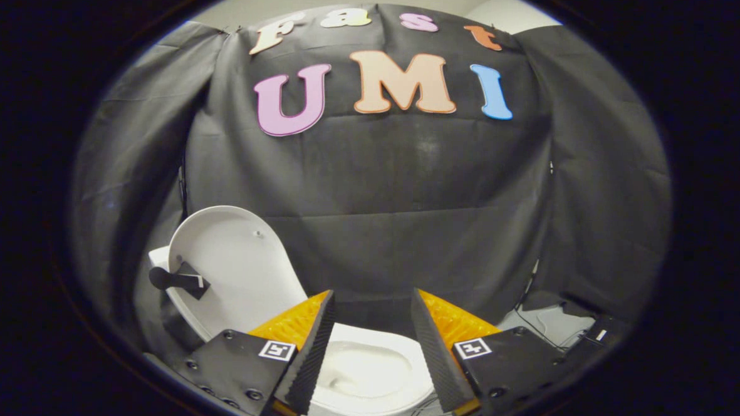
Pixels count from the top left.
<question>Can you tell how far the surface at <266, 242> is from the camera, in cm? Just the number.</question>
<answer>48.2</answer>
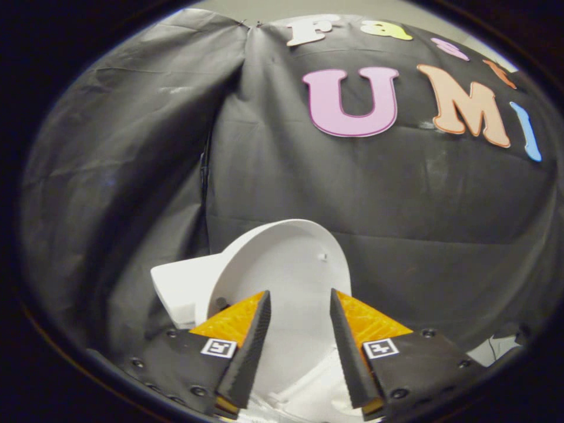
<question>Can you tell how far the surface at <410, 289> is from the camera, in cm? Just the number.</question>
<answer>46.3</answer>
